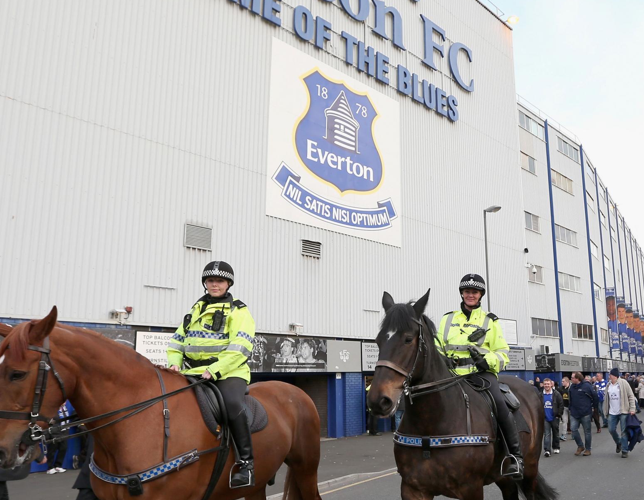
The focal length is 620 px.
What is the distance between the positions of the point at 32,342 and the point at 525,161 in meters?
39.2

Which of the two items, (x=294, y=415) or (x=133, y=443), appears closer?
(x=133, y=443)

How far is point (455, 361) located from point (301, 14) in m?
19.7

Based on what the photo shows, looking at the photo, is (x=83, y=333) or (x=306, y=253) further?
(x=306, y=253)

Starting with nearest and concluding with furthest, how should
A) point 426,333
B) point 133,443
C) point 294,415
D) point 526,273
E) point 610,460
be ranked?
point 133,443 → point 426,333 → point 294,415 → point 610,460 → point 526,273

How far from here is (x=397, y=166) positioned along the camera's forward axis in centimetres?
2537

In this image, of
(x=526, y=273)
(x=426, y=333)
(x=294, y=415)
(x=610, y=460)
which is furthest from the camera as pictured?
(x=526, y=273)

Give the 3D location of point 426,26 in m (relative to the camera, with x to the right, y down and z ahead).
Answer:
(5.05, -10.70, 29.50)

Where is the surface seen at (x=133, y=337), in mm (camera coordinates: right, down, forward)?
(-4865, 2266, 16279)

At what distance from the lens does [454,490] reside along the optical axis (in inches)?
199

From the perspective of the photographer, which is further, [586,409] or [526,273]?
[526,273]

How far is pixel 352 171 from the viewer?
2336cm

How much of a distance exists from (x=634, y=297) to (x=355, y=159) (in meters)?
61.8

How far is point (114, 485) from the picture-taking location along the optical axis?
4.29 meters

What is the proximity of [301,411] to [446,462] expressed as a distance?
68.8 inches

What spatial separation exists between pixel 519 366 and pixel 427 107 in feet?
47.6

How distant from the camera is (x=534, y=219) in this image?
3895 centimetres

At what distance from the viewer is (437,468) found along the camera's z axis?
5.03 meters

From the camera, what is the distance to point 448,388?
17.4 ft

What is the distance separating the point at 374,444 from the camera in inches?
747

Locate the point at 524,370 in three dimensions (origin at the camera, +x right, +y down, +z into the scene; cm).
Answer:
(1095, 653, 3288)

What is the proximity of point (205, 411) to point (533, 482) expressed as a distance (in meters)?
3.99

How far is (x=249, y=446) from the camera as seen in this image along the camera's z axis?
495 cm
